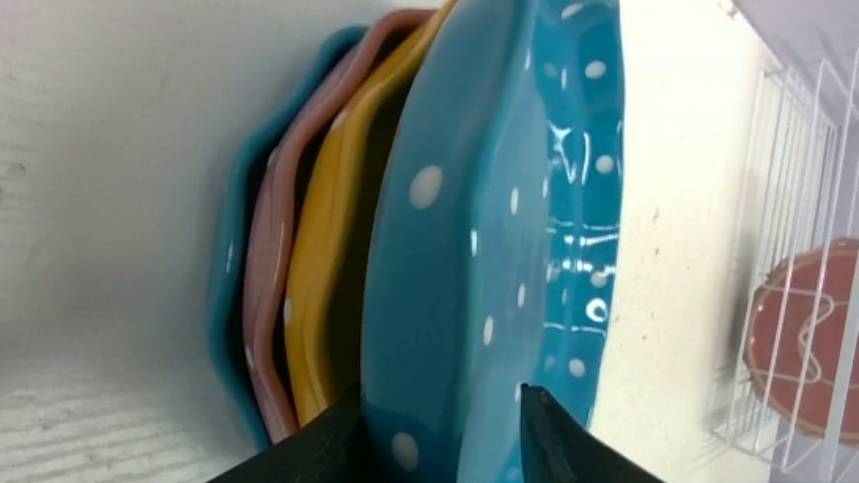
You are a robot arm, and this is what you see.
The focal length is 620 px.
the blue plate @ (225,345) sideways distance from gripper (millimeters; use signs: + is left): 67
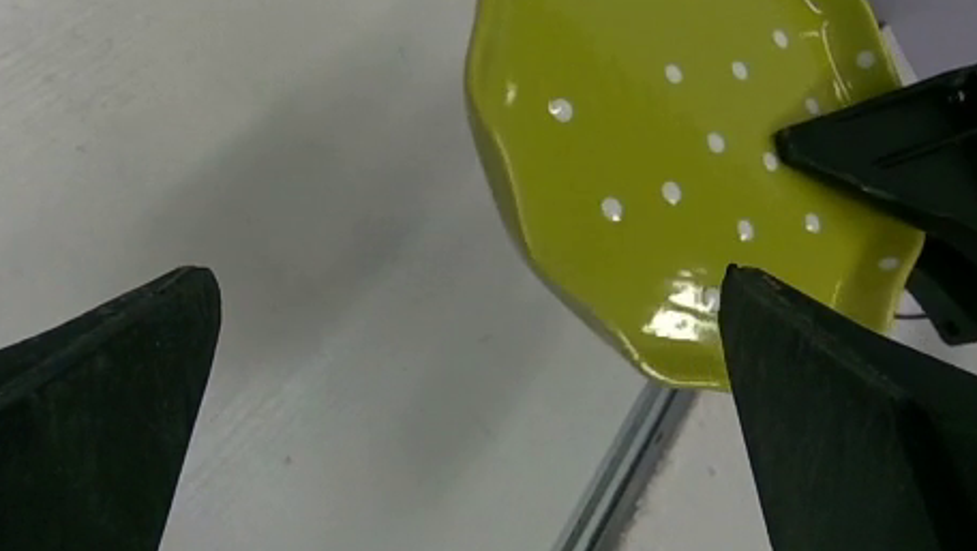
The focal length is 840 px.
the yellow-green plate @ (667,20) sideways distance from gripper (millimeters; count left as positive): -64
